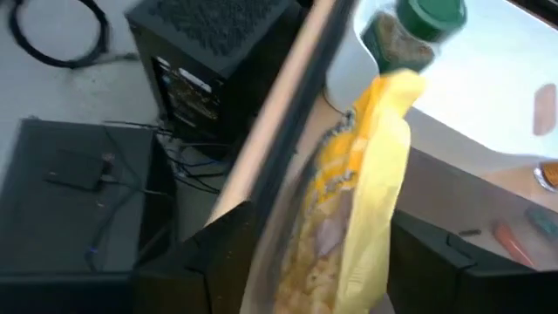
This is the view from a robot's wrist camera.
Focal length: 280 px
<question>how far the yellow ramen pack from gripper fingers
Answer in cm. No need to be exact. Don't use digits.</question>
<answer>three centimetres</answer>
